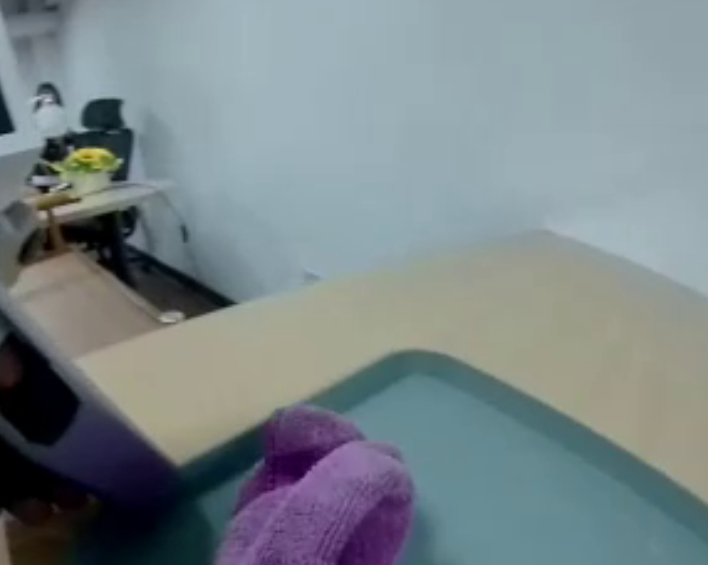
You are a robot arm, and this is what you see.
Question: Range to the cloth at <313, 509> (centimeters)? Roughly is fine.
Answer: The camera is 8 cm from the cloth at <313, 509>.

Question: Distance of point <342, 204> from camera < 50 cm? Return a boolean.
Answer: False

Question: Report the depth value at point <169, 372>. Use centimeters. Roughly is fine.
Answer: It's about 22 cm away.

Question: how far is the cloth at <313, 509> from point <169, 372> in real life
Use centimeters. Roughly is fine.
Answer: Looks like 18 cm.

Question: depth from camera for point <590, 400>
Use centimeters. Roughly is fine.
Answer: That's 24 cm.

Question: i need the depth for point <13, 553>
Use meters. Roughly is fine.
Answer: 0.08 m, roughly.

